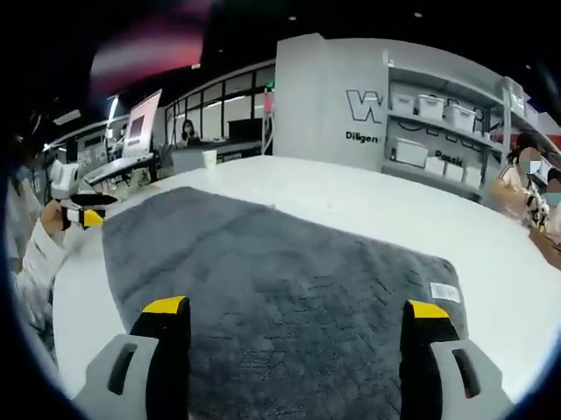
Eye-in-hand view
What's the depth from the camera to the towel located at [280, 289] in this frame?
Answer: Roughly 0.20 m
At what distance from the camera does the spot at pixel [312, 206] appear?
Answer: Roughly 0.43 m
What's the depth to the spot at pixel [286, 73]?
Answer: Roughly 2.24 m
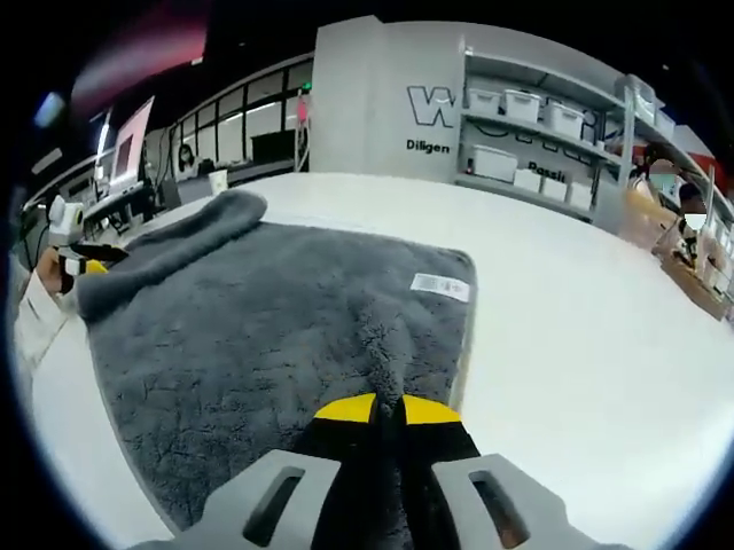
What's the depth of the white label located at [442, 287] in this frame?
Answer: Roughly 0.21 m
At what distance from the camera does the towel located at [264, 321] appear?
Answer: Roughly 0.17 m
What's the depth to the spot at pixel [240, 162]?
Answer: Roughly 2.54 m
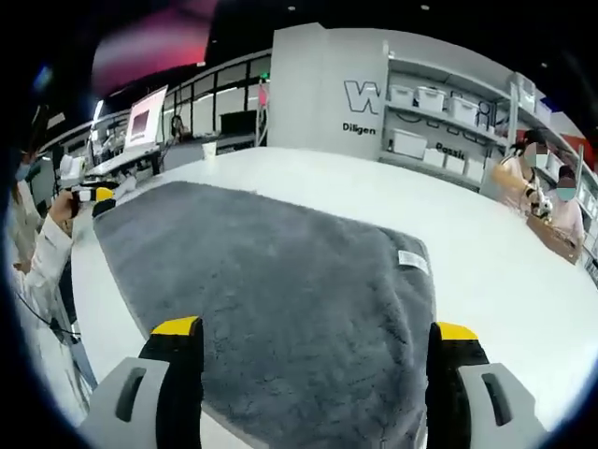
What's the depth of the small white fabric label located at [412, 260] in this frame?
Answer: Roughly 0.25 m
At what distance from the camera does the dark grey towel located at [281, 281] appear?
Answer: Roughly 0.21 m
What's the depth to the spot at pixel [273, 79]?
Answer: Roughly 2.27 m
